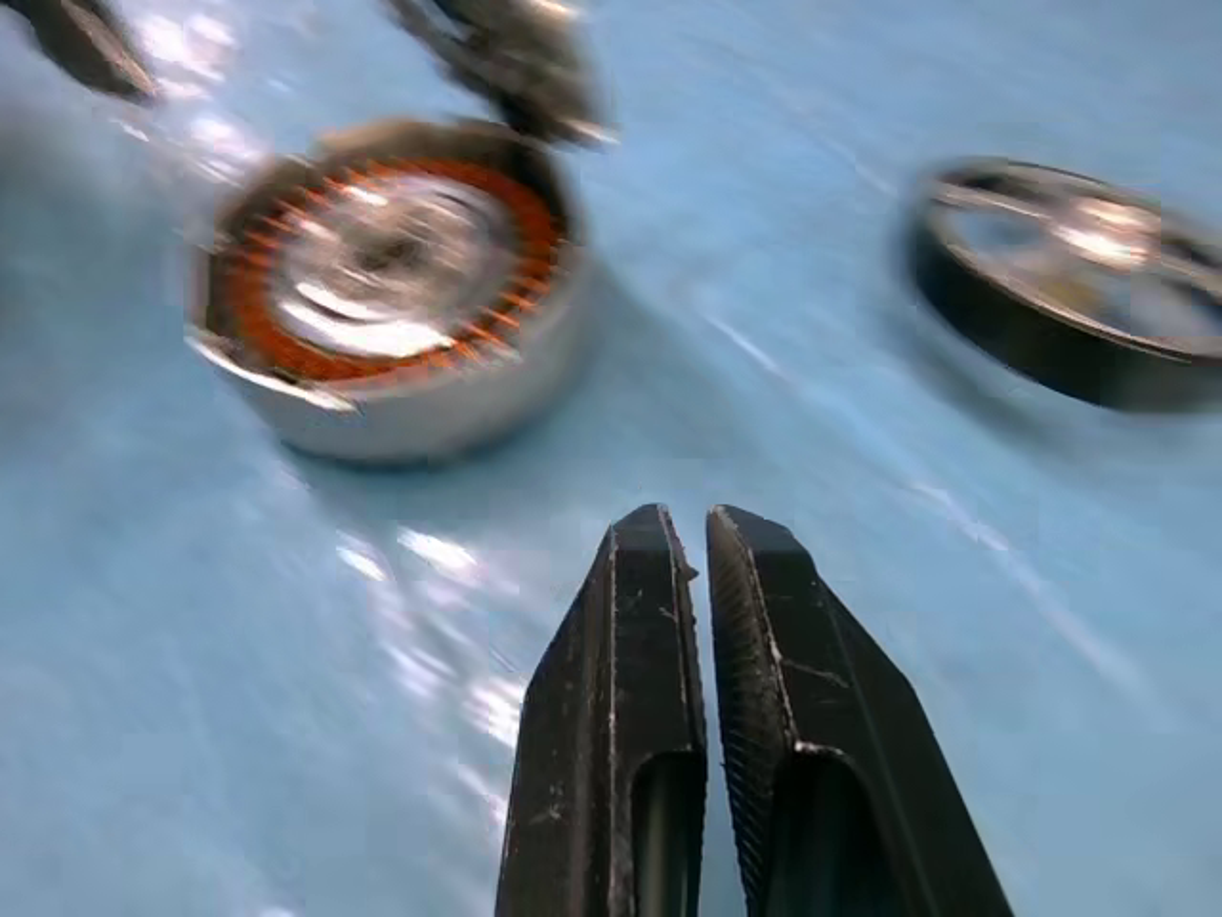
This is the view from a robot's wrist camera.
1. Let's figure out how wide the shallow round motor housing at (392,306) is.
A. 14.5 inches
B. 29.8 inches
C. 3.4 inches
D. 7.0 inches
C. 3.4 inches
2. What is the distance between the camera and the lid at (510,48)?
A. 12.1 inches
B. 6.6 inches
B. 6.6 inches
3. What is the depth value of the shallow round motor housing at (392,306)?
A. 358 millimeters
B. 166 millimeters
B. 166 millimeters
